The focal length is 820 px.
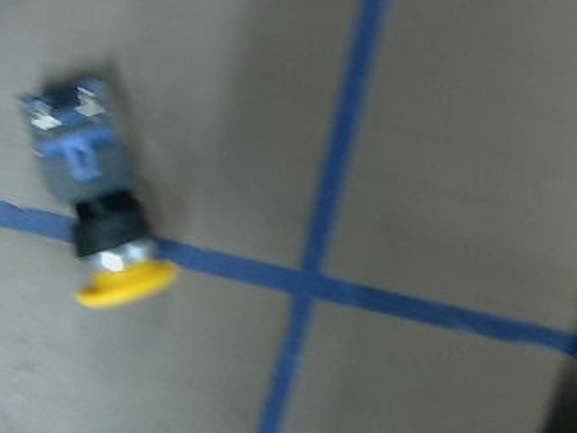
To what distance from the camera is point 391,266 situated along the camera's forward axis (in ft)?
1.128

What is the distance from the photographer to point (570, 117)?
1.132 ft

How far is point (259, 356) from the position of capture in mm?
342

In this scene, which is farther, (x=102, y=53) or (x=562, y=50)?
(x=562, y=50)

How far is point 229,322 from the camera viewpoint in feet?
1.105

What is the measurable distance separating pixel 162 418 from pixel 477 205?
0.519ft

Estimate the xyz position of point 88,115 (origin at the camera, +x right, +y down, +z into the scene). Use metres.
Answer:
(-0.070, -0.035, 0.279)

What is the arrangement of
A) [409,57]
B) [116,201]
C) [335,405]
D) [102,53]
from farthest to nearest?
[335,405] > [409,57] > [102,53] > [116,201]

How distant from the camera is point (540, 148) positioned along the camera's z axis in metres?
0.345

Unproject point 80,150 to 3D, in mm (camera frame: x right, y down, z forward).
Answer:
(-72, -23, 279)

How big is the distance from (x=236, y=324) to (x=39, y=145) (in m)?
0.112

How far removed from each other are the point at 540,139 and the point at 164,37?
6.26 inches

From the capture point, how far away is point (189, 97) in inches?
12.48

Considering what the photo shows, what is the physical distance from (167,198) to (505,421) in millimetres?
177

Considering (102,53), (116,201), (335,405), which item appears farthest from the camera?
(335,405)

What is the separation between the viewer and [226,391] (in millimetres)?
342

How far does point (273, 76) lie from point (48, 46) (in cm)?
8.8

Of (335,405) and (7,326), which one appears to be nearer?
(7,326)

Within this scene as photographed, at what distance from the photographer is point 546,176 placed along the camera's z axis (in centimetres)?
34.8

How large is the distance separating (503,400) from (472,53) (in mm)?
149

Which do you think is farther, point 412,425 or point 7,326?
point 412,425

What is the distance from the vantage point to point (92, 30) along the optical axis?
12.06 inches

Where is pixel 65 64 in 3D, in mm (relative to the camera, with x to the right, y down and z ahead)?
(-85, -58, 307)
